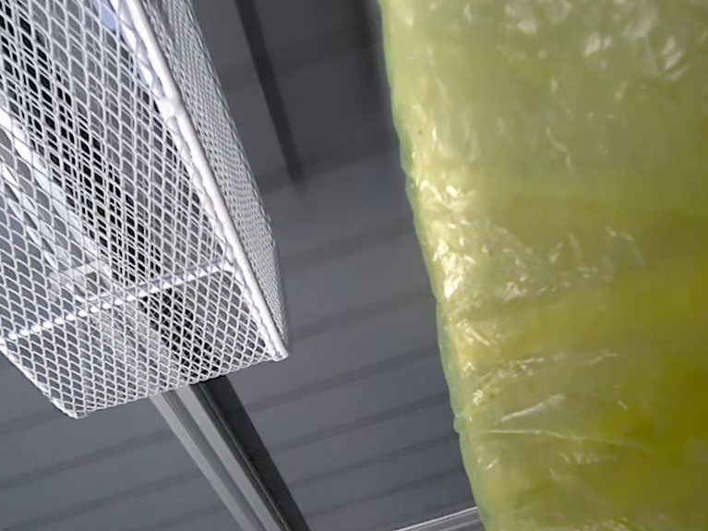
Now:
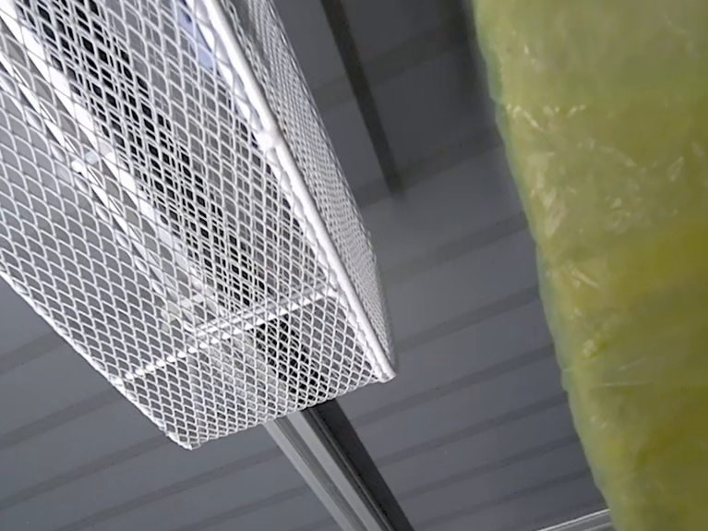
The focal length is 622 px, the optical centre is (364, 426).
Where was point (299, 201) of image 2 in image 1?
[198, 172]
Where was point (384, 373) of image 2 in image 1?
[277, 351]
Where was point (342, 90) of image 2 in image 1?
[247, 74]
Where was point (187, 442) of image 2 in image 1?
[72, 410]
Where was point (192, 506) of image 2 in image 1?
[74, 488]
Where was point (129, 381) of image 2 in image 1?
[12, 341]
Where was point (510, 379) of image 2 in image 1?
[401, 373]
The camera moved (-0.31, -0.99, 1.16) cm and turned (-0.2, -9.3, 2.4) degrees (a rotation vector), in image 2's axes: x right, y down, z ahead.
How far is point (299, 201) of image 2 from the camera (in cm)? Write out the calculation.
Same point in image 1: (198, 172)
Lens distortion: small, but non-square pixels can throw off triangulation
Estimated depth ≈ 19.7 cm
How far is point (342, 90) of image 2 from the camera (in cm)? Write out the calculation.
Same point in image 1: (247, 74)
Lens distortion: small, but non-square pixels can throw off triangulation
Estimated depth ≈ 30.4 cm
